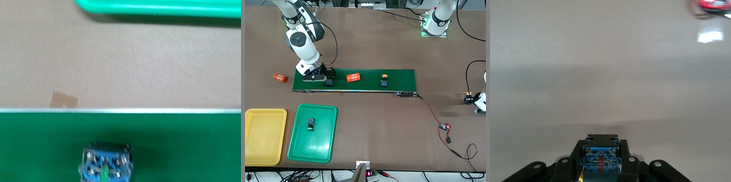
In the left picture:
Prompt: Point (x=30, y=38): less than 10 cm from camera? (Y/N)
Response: N.

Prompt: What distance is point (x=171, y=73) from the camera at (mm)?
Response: 261 mm.

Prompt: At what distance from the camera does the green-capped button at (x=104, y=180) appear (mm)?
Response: 168 mm.

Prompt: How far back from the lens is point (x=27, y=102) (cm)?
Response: 28.5 cm.

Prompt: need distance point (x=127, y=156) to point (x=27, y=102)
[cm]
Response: 15.8 cm.

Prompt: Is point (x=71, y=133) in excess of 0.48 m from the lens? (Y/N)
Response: N.

